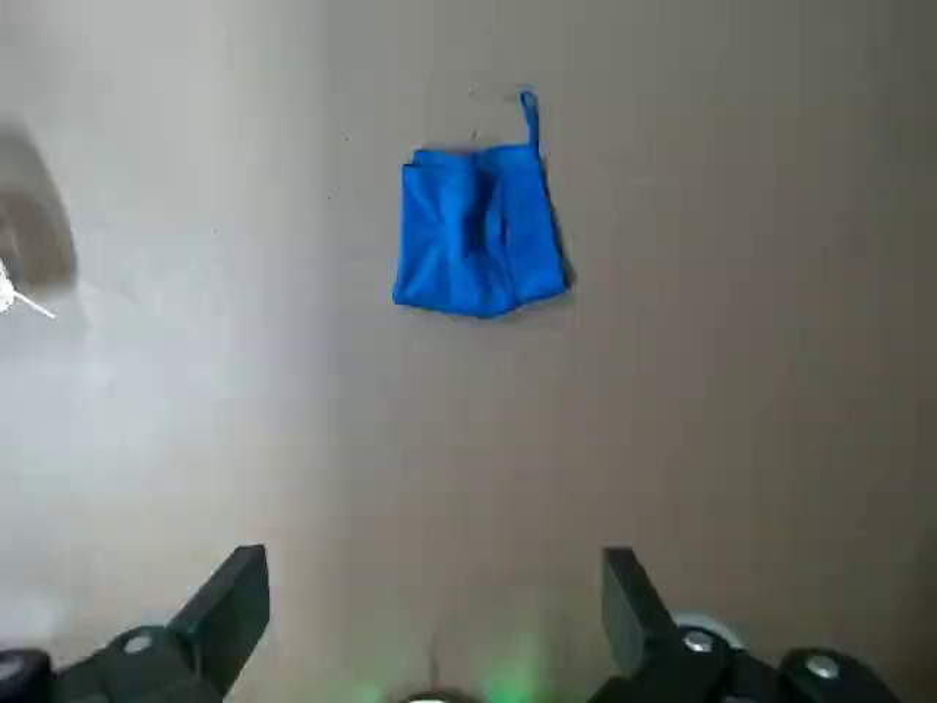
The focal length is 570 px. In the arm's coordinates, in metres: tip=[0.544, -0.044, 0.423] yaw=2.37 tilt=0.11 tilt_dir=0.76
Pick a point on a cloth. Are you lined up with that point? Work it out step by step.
Cloth: at (479, 248)
Going straight down, the gripper lands at: (464, 315)
Error right in the image: about 0.015 m
Error up in the image: about 0.063 m
Image right, in the arm's axes = (cos(yaw), sin(yaw)) = (cos(2.37), sin(2.37)) = (-0.717, 0.697)
Image up, in the arm's axes = (-sin(yaw), cos(yaw)) = (-0.697, -0.717)
Move = error right * image right + error up * image up = 0.015 * (-0.717, 0.697) + 0.063 * (-0.697, -0.717) = (-0.055, -0.035) m
Target = tip + move = (0.544, -0.044) + (-0.055, -0.035) = (0.489, -0.079) m
Distance to move = sqrt((-0.055)^2 + (-0.035)^2) = 0.065 m
Lined up (within 0.02 m)? 0.065 >= 0.02, so no
